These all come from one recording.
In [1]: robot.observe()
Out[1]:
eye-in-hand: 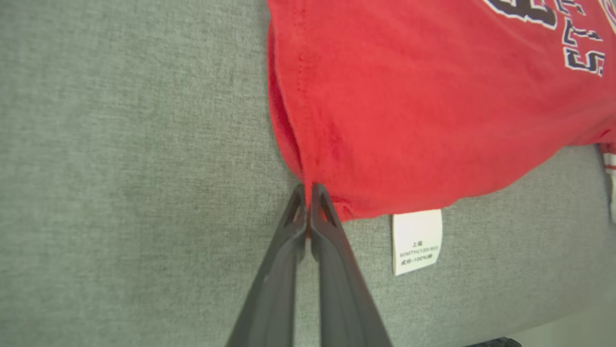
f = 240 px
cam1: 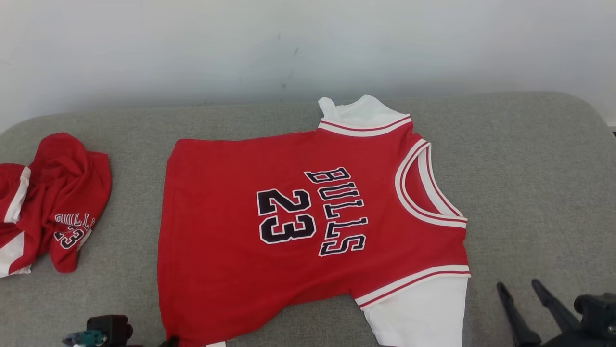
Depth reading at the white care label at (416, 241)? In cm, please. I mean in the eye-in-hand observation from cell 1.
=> Somewhere near 11.5 centimetres.
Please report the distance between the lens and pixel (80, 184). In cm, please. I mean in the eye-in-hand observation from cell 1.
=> Around 7.7 centimetres.
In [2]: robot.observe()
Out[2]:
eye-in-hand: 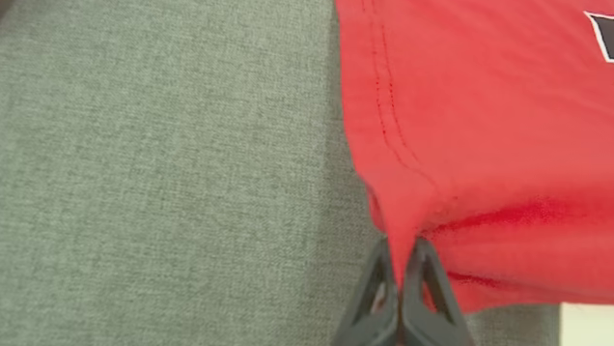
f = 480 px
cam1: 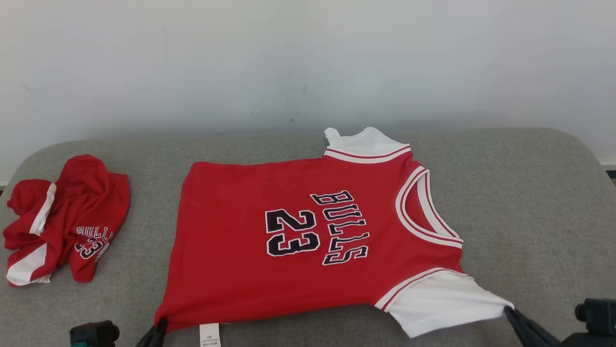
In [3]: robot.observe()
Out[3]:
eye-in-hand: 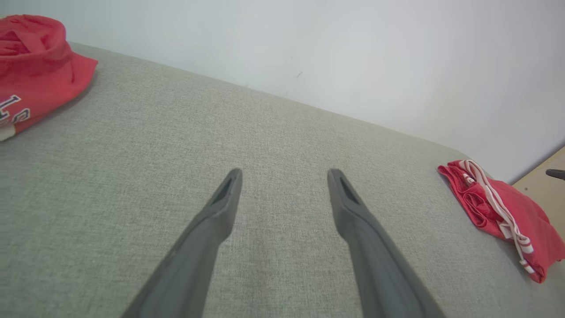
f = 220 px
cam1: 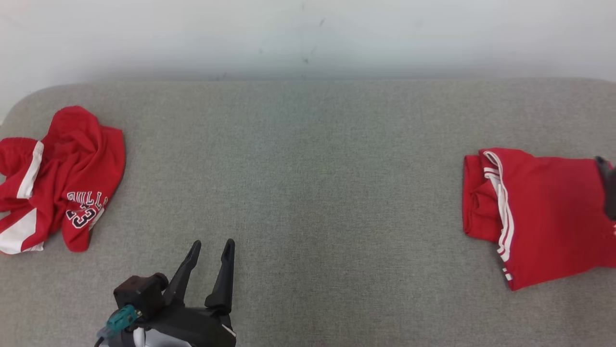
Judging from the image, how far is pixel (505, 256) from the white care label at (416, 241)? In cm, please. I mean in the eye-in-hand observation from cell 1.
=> It's about 6.2 centimetres.
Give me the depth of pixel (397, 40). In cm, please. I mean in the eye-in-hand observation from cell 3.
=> It's roughly 52.8 centimetres from the lens.
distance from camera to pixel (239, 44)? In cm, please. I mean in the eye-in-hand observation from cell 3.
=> Its depth is about 48.9 centimetres.
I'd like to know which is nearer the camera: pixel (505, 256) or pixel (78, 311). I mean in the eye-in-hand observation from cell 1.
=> Pixel (78, 311) is closer.
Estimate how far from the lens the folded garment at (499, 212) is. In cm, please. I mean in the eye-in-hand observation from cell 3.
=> I'd say 29.3 centimetres.
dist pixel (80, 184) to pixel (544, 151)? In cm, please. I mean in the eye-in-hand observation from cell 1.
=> I'd say 23.5 centimetres.
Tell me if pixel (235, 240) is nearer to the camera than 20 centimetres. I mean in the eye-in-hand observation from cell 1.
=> yep
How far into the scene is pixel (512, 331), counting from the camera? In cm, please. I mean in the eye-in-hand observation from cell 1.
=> About 13.9 centimetres.
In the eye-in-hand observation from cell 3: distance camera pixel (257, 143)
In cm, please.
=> Roughly 24.4 centimetres from the viewpoint.
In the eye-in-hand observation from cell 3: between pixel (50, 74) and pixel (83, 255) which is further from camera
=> That would be pixel (50, 74).
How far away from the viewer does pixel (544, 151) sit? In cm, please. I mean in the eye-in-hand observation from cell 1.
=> Around 14.4 centimetres.
